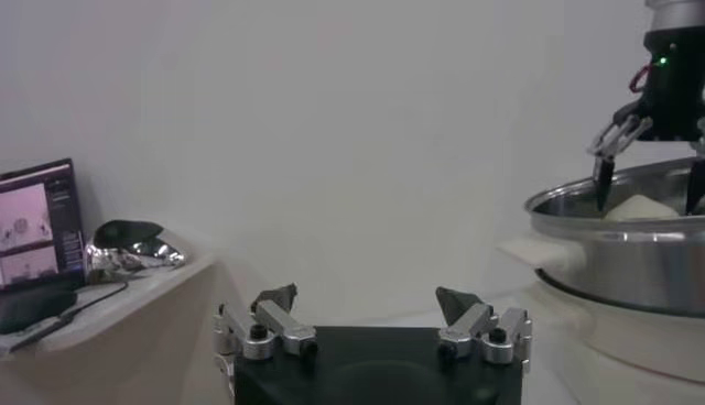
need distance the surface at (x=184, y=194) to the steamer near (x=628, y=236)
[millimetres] ~728 millimetres
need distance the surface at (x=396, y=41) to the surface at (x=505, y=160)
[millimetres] ~300 millimetres
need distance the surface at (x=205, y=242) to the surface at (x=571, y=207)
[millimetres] ~655 millimetres
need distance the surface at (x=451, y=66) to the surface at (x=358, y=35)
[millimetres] ~182 millimetres
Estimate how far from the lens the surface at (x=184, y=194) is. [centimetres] Estimated at 74.3 centimetres.
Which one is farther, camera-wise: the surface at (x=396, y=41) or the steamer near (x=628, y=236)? The surface at (x=396, y=41), it's more distant.
